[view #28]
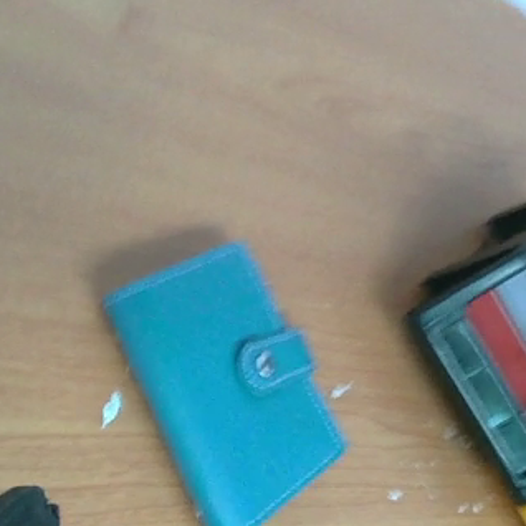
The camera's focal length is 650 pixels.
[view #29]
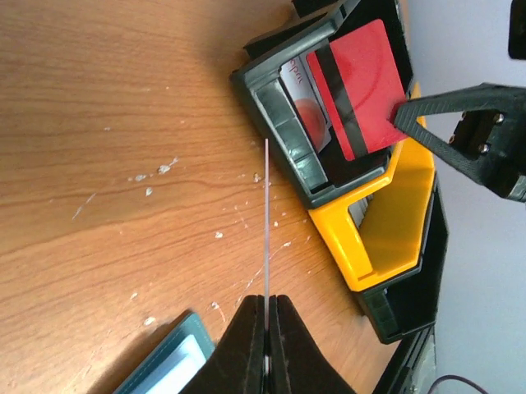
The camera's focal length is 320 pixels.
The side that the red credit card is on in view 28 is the right.
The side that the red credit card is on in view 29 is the right.
